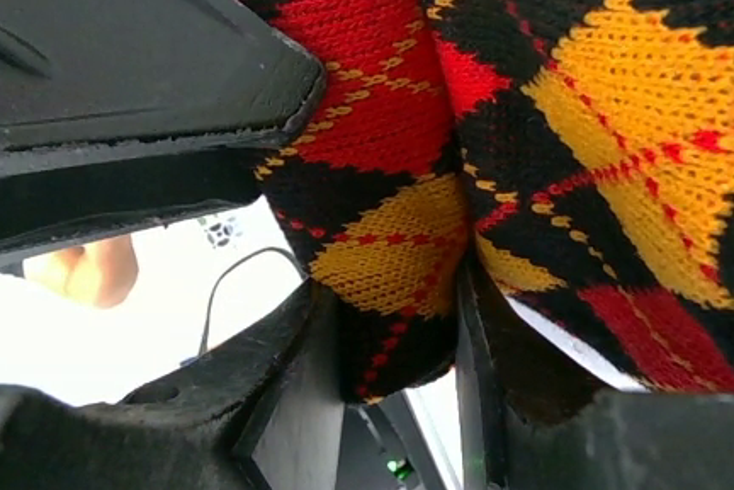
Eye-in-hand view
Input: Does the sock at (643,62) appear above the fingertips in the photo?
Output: Yes.
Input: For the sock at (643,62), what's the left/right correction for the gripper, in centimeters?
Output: 2.7 cm to the right.
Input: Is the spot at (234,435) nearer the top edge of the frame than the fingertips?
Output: No.
